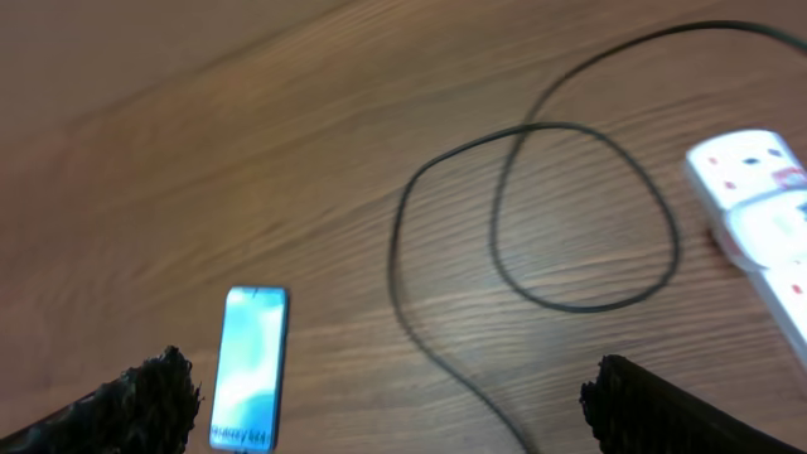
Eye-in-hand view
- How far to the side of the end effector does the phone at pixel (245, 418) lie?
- Left: 156 mm
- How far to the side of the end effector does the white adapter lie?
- Right: 269 mm
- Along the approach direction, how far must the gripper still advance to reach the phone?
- 215 mm
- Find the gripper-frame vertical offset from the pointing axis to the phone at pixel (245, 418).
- Down: 272 mm
